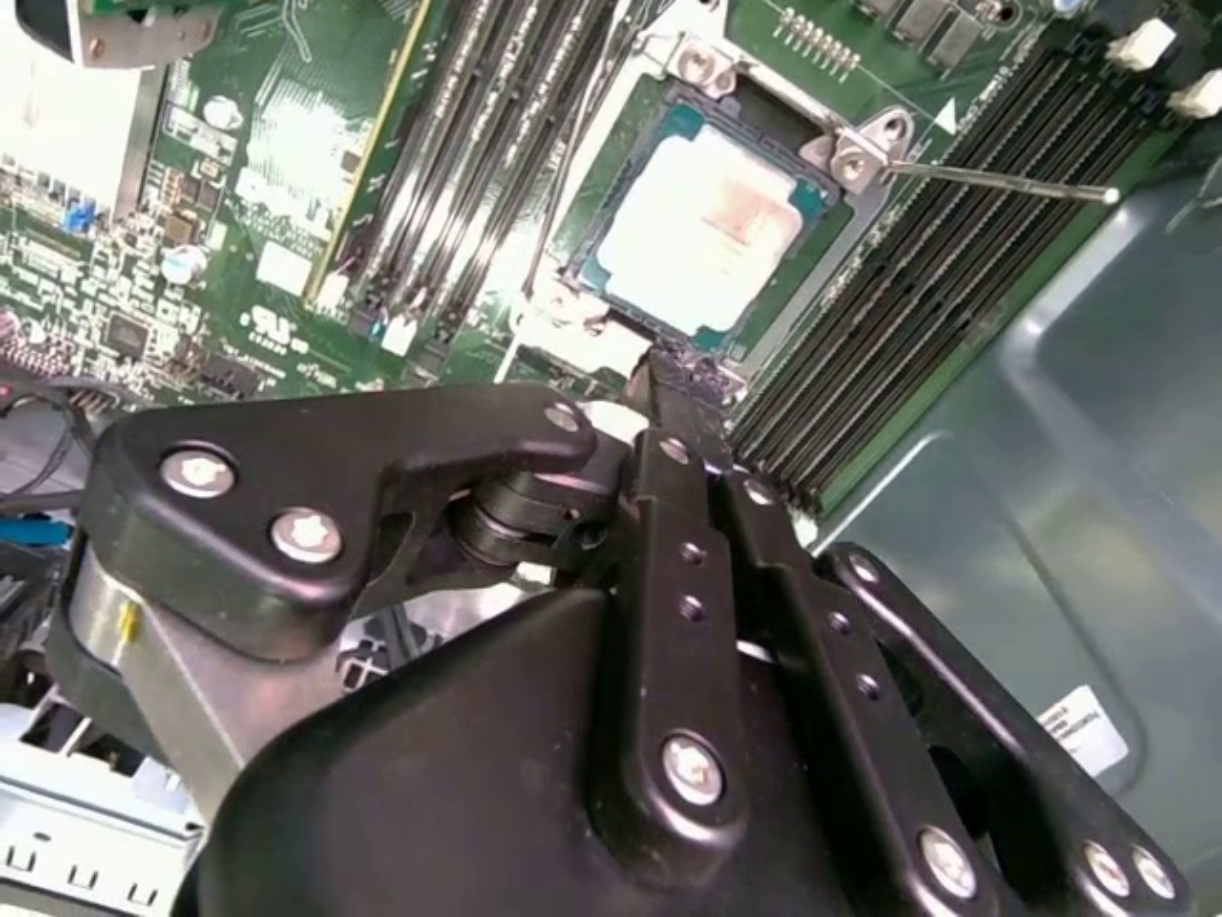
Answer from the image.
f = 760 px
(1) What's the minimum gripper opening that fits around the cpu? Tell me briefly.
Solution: Approximately 43 mm.
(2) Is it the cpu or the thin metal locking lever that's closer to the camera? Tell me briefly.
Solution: Pretty sure it's the thin metal locking lever.
